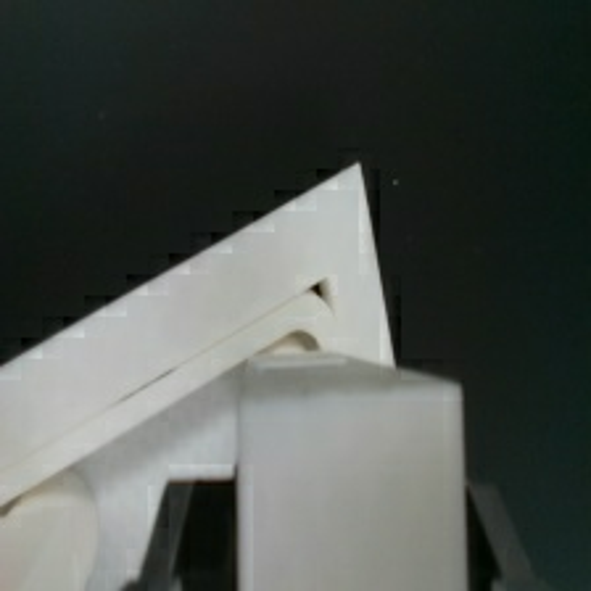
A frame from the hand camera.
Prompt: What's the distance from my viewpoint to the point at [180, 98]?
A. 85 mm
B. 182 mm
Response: B

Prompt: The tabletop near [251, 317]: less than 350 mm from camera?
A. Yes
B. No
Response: A

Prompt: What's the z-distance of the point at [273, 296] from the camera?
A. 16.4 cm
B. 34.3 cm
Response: A

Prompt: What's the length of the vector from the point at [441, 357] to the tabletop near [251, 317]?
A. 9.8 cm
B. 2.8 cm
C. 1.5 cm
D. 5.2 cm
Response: A

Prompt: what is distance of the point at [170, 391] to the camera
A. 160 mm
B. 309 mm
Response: A

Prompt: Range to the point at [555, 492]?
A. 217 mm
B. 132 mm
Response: A

